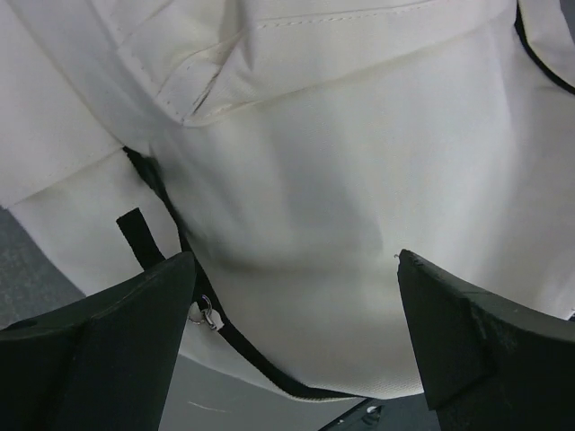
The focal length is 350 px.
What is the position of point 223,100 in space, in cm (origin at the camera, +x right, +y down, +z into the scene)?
(-2.6, -4.4, 13.2)

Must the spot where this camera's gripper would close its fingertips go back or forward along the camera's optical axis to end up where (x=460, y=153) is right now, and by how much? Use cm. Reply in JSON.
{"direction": "forward", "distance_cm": 3.8}

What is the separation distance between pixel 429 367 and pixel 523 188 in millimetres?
155

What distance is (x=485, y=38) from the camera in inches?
7.37

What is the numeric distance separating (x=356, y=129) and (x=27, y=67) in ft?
0.456

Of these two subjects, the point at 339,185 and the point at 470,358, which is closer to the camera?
the point at 470,358

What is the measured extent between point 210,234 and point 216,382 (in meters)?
0.125

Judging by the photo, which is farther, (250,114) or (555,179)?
(555,179)

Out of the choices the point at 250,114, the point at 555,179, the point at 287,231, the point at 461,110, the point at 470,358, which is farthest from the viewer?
the point at 555,179

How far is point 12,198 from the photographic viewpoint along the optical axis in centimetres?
15.0

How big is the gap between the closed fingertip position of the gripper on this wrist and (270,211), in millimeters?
24

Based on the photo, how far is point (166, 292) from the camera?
119 millimetres

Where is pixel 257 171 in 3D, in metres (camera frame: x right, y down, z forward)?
(-0.015, -0.019, 0.148)

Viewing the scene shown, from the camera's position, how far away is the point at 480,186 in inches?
7.83

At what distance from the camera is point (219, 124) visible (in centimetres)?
13.7

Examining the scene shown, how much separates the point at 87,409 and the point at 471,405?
3.55 inches

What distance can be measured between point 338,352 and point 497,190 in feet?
0.446

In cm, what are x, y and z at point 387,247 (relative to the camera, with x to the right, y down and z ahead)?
(4.7, 1.5, 17.2)

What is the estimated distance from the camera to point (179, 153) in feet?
0.480

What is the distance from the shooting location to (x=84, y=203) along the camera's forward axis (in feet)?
0.517

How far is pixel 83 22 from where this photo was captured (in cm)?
12.8

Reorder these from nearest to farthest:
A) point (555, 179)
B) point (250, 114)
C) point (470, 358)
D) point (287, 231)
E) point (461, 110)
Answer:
point (470, 358), point (250, 114), point (287, 231), point (461, 110), point (555, 179)

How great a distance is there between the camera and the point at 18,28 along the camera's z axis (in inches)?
5.45

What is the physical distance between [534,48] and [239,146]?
0.221 meters

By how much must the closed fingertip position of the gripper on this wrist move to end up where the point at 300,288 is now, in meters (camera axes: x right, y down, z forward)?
(0.003, 0.015, 0.016)

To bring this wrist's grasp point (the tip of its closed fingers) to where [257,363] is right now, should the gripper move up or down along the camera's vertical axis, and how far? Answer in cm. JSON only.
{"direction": "down", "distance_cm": 4.4}

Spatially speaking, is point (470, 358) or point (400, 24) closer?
point (470, 358)
